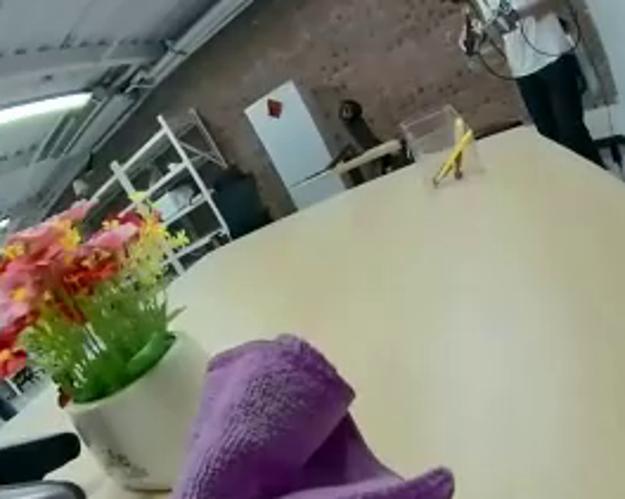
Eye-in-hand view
The cloth at (252, 481) lies at roughly 0.074 meters from the camera.
The z-distance from the camera to pixel (190, 41) is 3.872 meters.
The cloth at (252, 481) and pixel (417, 389) sit about 0.157 meters from each other.
Pixel (69, 310) sits 0.187 meters from the camera.
Pixel (417, 389) appears at a camera distance of 0.207 meters.
